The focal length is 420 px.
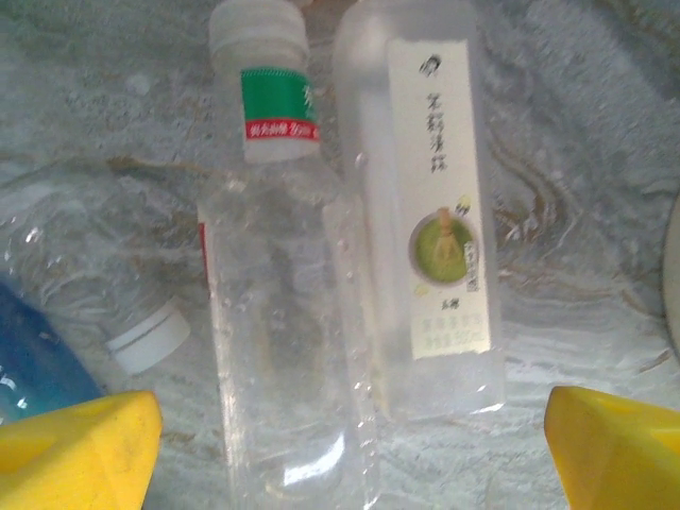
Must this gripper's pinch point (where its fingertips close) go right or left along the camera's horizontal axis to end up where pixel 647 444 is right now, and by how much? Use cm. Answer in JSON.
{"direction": "right", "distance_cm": 4.6}

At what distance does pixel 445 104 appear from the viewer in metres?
0.16

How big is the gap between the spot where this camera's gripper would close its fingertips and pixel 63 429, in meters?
0.06

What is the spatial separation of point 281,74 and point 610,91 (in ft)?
0.64

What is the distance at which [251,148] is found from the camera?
158 mm

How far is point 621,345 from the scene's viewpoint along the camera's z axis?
245 millimetres

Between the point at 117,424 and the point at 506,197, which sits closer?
the point at 117,424

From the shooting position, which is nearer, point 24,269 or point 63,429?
point 63,429

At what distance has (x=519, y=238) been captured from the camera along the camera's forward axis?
0.23 metres

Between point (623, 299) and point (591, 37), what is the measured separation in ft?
0.50

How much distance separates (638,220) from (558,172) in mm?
60

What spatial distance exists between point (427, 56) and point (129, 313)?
176 millimetres

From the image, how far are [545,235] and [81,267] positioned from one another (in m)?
0.24

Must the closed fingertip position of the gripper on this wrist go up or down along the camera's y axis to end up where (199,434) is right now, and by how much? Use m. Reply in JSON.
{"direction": "down", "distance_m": 0.054}

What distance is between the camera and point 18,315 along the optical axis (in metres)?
0.19

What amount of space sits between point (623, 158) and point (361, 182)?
0.17 metres

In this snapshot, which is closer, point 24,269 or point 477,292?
point 477,292

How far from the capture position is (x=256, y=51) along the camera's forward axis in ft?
0.53

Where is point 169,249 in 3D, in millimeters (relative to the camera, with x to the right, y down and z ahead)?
(-85, -3, 202)

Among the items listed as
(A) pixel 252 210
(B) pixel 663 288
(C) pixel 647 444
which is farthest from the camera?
(B) pixel 663 288

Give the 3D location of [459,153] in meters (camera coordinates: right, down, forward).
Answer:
(0.045, -0.040, 0.162)

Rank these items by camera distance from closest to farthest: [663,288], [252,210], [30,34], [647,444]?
[647,444], [252,210], [30,34], [663,288]

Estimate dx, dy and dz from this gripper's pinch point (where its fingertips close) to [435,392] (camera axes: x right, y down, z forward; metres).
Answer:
(0.035, 0.020, 0.076)

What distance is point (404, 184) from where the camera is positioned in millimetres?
162

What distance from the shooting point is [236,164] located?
0.16 m

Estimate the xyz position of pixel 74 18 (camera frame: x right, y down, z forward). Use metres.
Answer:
(-0.125, -0.110, 0.191)

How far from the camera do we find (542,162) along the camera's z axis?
0.23m
